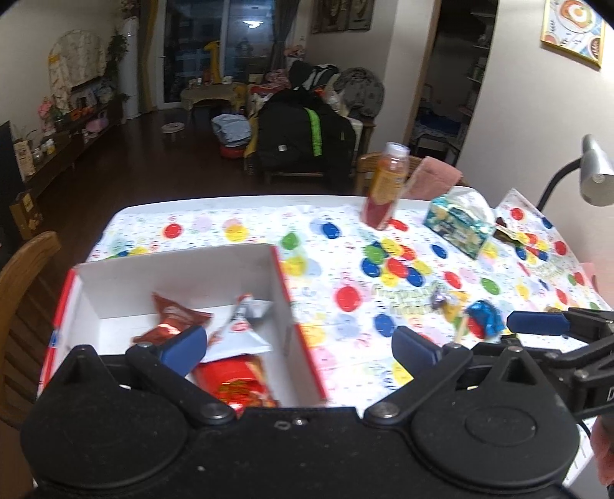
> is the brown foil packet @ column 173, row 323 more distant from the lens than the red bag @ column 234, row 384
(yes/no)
yes
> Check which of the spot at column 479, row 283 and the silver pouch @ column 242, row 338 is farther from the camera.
I'd go with the spot at column 479, row 283.
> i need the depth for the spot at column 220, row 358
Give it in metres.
0.276 metres from the camera.
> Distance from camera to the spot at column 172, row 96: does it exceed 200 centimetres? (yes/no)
yes
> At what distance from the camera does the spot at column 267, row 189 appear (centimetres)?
I'd say 205.3 centimetres.
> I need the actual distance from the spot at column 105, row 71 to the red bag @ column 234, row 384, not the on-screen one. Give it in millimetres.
The distance is about 4422 millimetres.
